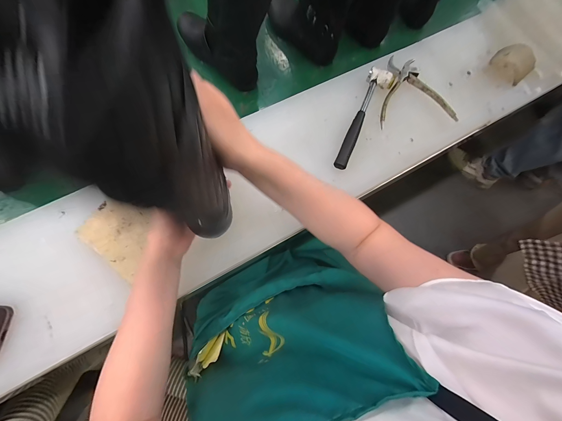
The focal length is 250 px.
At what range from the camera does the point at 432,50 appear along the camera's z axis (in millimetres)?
570

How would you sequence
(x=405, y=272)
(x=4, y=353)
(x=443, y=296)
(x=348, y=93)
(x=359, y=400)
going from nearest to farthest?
(x=359, y=400) → (x=443, y=296) → (x=405, y=272) → (x=4, y=353) → (x=348, y=93)

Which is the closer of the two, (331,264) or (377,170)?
(377,170)

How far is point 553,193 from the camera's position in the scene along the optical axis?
963 mm

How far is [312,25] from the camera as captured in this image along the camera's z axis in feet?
1.727

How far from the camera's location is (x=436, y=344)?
0.203m

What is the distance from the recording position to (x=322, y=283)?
44.6 cm

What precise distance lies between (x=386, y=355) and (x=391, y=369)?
0.57 inches

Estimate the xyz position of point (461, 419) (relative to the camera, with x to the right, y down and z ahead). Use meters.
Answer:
(0.120, 0.139, 0.167)

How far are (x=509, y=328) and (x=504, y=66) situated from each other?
2.055ft

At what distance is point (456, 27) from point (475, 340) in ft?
2.119

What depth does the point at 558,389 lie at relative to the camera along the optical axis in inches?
6.16

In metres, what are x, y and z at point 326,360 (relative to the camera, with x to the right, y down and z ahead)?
(0.047, 0.153, 0.257)

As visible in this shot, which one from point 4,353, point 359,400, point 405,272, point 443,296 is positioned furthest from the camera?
point 4,353

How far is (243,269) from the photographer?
482 mm

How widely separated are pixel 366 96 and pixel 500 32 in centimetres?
37.4

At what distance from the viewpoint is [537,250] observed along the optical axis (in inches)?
22.15

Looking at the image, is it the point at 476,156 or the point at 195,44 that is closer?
the point at 195,44

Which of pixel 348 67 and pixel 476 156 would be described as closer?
pixel 348 67

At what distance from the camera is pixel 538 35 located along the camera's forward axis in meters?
0.555

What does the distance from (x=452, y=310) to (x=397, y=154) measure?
340 millimetres

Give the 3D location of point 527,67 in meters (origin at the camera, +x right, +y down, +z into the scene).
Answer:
(0.514, -0.299, 0.526)

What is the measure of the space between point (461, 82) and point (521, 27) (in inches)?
9.10
